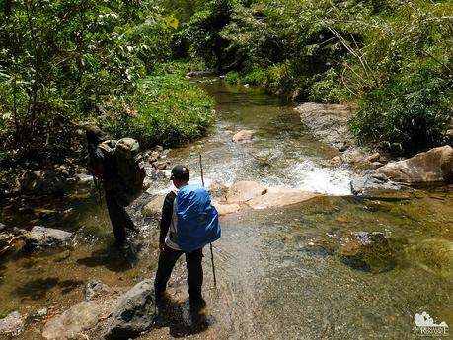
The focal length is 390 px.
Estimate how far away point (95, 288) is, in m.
5.45
